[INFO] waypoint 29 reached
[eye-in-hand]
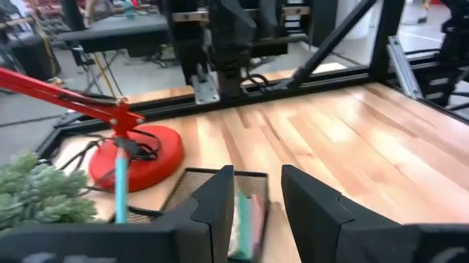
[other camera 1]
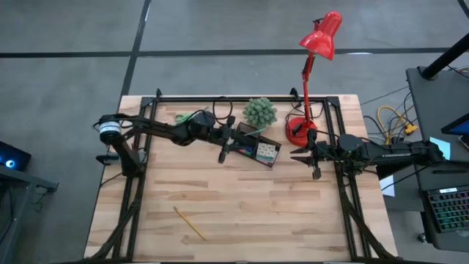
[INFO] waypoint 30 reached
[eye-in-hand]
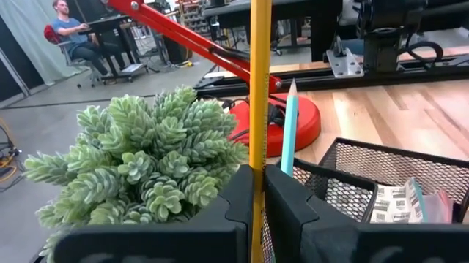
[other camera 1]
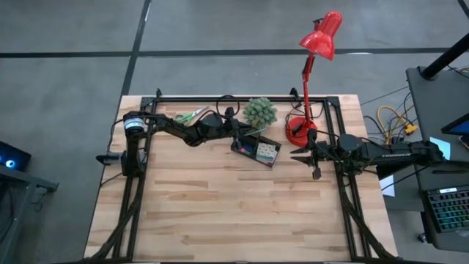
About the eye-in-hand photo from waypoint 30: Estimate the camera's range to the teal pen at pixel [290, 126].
Its depth is about 0.139 metres.
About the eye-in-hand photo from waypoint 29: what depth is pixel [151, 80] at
Depth: 2.776 metres.
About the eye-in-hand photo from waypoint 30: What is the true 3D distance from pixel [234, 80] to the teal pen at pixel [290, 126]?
Roughly 0.428 metres.
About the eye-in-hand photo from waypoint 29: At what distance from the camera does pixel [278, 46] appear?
Approximately 0.793 metres.
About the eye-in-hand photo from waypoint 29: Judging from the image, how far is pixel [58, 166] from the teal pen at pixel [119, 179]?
approx 0.315 metres
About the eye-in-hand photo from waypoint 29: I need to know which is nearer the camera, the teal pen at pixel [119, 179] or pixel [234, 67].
Should be the teal pen at pixel [119, 179].
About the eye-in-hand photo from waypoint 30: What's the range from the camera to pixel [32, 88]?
About 3.606 metres.
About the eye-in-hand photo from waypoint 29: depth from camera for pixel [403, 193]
0.291 metres or so.
